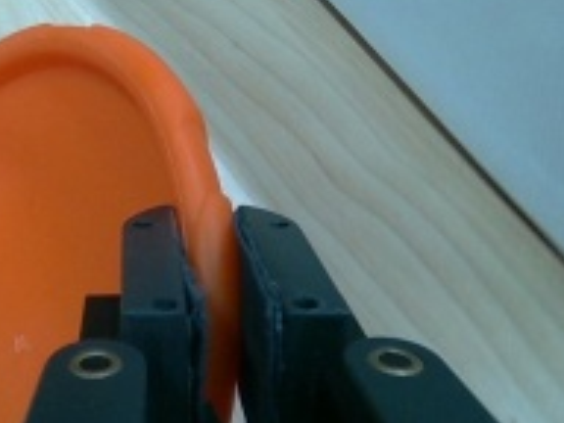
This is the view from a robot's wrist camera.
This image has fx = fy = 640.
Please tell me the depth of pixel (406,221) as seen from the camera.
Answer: The camera is 239 mm from pixel (406,221).
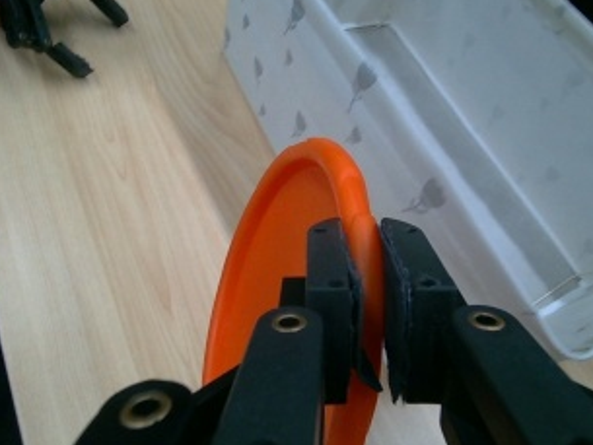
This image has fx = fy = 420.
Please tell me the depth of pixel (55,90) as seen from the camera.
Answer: The camera is 463 mm from pixel (55,90).
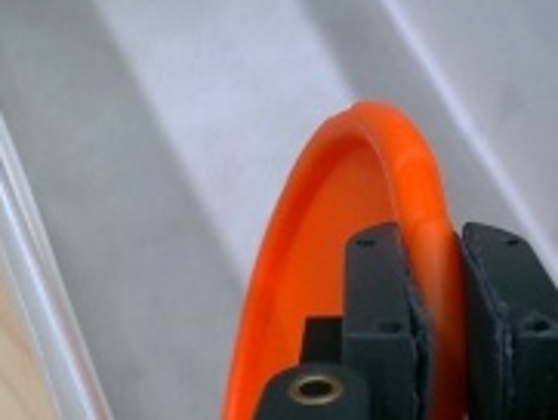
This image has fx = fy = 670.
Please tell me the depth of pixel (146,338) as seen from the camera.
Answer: The camera is 363 mm from pixel (146,338).
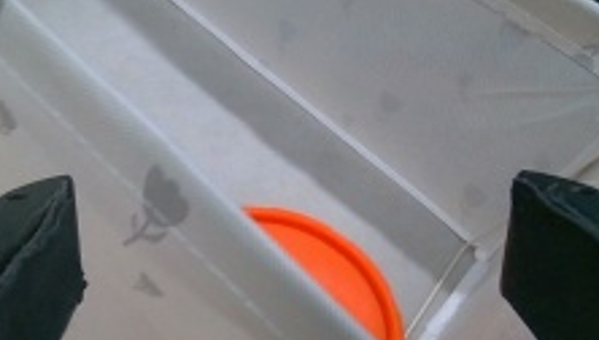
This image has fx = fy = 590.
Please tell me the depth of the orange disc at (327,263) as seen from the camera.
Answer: The camera is 392 mm from the orange disc at (327,263).
